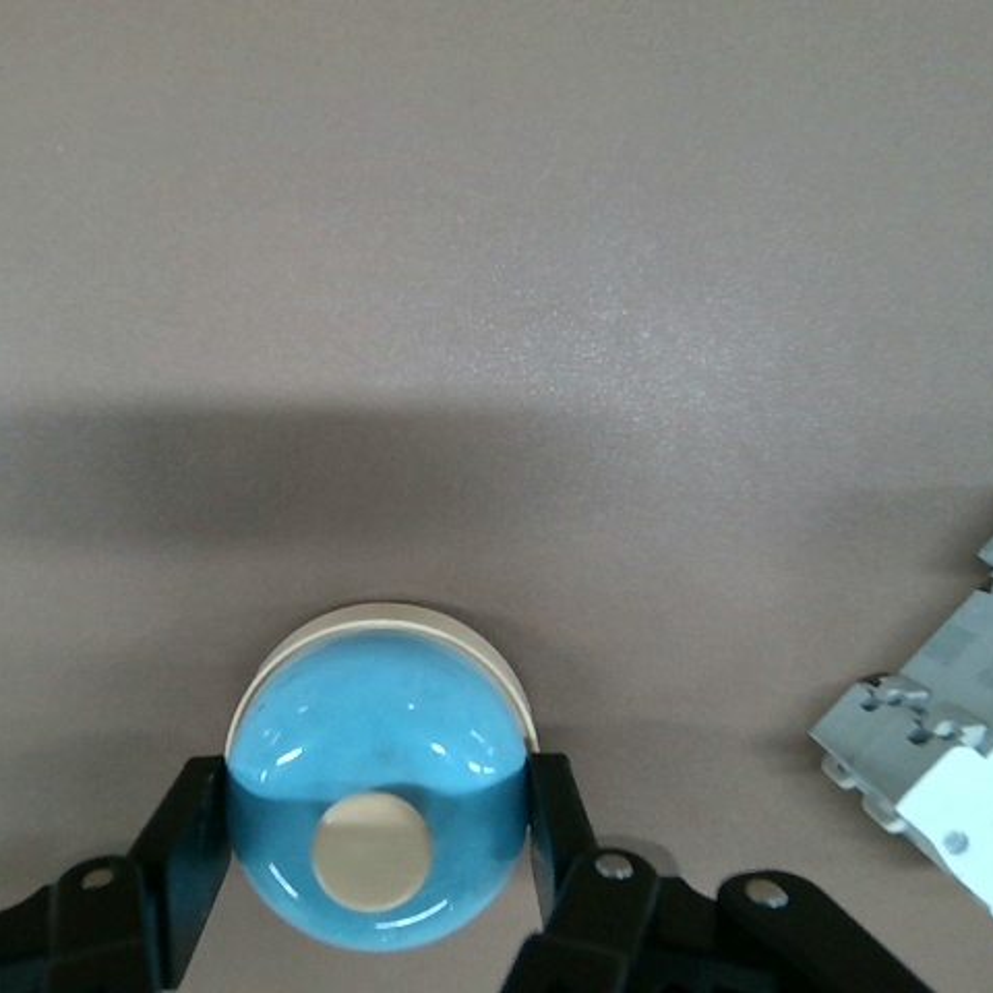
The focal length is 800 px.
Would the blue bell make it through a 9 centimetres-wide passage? Yes.
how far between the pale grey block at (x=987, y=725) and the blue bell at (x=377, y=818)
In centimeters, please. 10.6
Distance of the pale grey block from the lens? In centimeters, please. 13.7
